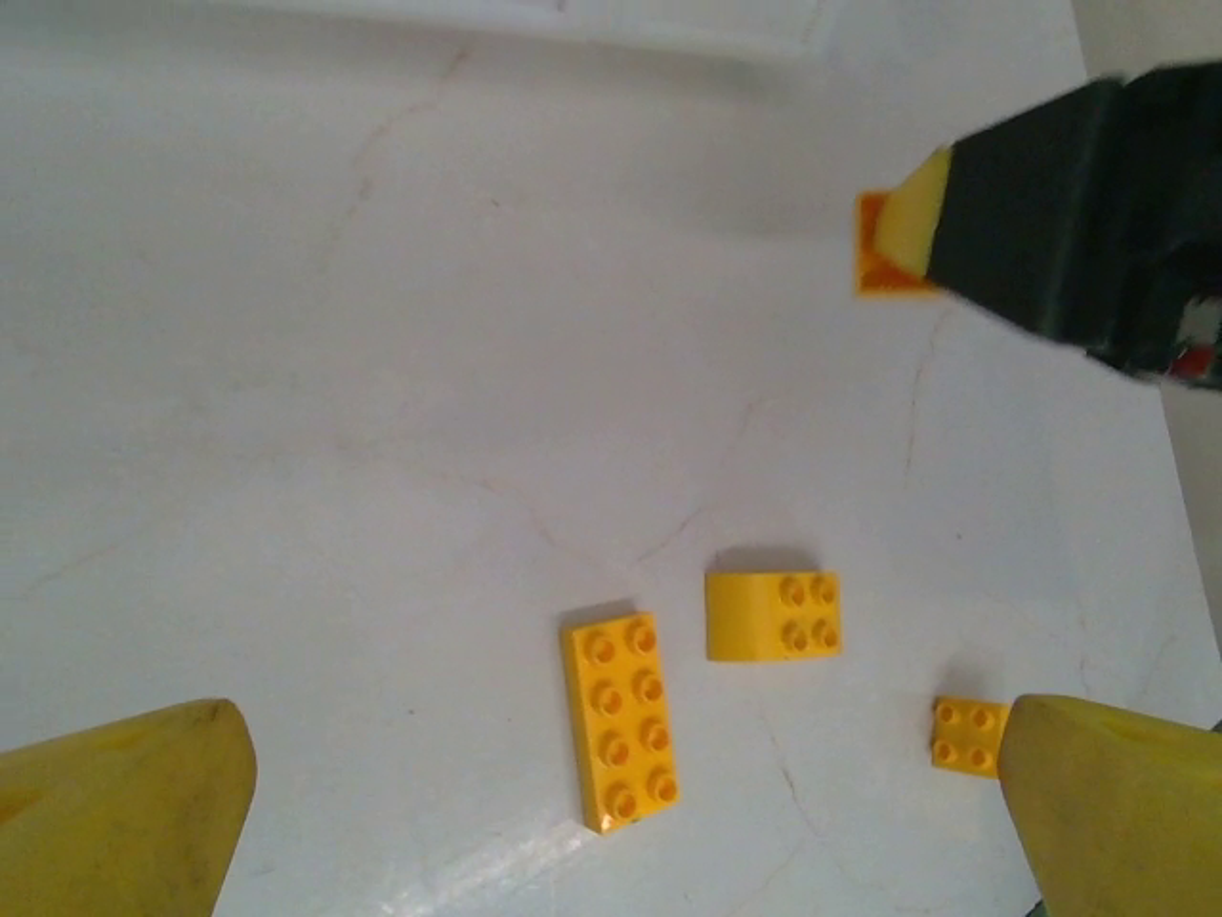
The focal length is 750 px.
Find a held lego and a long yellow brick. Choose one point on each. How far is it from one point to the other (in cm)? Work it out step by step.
Held lego: at (871, 277), depth ≈ 23.5 cm
Long yellow brick: at (621, 721), depth ≈ 23.9 cm
Gap in the image plane ≈ 16.1 cm
Depth gap = 23.9 - 23.5 = 0.4 cm
Straight-line distance = √(gap in the image plane² + depth gap²) = √(16.1² + 0.4²) = 16.1 cm
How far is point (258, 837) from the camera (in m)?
0.19
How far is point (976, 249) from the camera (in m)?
0.19
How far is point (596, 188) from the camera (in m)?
0.28
